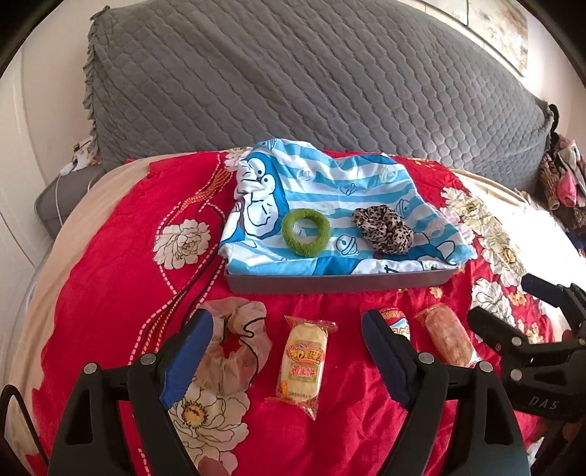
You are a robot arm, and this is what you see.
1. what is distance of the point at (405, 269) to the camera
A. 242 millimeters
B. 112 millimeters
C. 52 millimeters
A
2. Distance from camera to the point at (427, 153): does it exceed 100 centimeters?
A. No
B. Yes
A
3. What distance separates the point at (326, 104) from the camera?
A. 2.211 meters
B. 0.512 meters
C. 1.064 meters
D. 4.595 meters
B
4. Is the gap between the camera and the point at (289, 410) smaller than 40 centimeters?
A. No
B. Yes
B
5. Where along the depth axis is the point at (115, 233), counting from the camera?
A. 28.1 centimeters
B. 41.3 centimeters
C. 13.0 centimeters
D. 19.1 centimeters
A
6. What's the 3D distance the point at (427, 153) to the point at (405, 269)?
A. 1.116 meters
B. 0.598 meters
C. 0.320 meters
B
